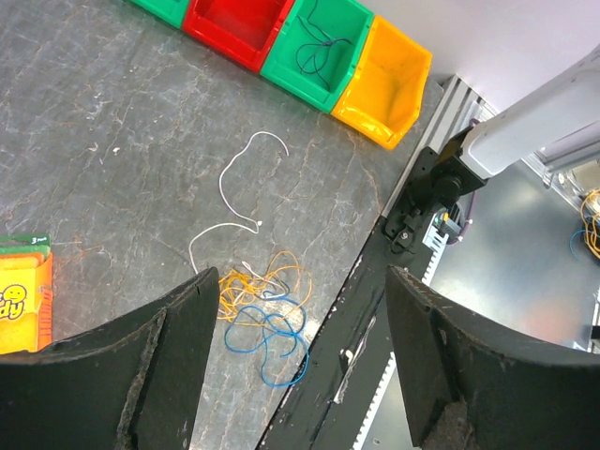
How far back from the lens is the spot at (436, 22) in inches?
Looking through the camera, the spot at (436, 22) is about 27.0 inches away.
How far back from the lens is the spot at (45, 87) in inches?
Looking through the camera, the spot at (45, 87) is about 17.5 inches away.
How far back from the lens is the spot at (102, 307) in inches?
Looking through the camera, the spot at (102, 307) is about 16.2 inches away.
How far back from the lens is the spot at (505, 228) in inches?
Looking through the camera, the spot at (505, 228) is about 27.4 inches away.
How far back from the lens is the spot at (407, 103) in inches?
Looking through the camera, the spot at (407, 103) is about 24.0 inches away.
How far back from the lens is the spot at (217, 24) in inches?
Looking through the camera, the spot at (217, 24) is about 22.0 inches away.
